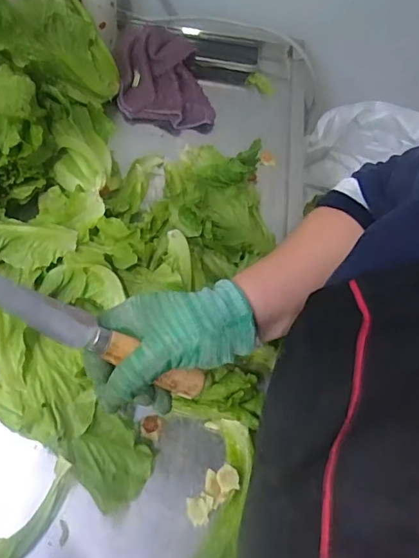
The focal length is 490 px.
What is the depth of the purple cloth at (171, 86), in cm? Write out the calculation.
Edges: (165, 28), (165, 131)
Physical span ≈ 14.9 cm
Span in the image = 131 − 28 = 103 px
Distance = focal length × physical span / span in the image = 490 × 14.9 / 103 = 70.9 cm
